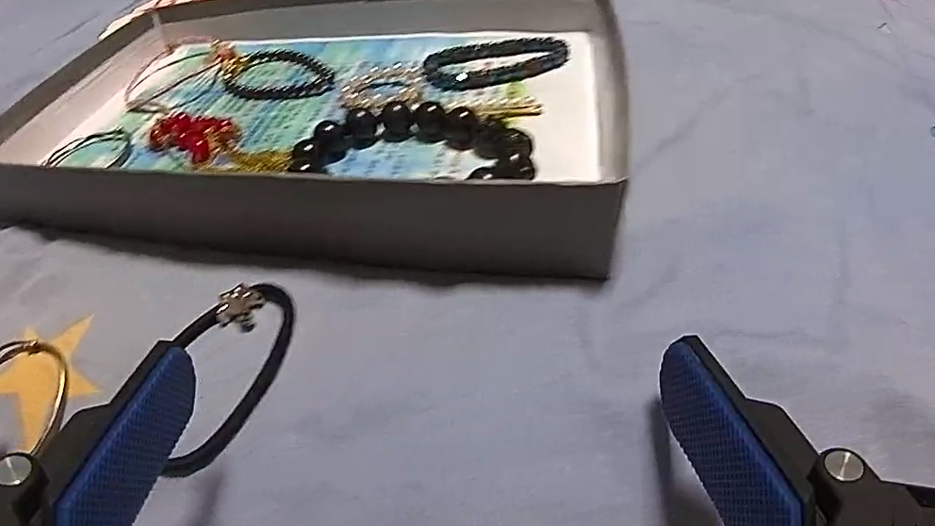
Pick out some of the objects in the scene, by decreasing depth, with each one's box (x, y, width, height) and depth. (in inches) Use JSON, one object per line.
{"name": "black bead bracelet", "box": [422, 37, 148, 54], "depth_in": 11.4}
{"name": "black hair tie", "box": [220, 49, 116, 51], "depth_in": 11.3}
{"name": "red bead bracelet", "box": [148, 112, 90, 54], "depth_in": 10.1}
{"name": "black bead bracelet", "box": [287, 102, 249, 79], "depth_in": 8.2}
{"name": "black hair tie", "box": [162, 283, 134, 195], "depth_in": 6.6}

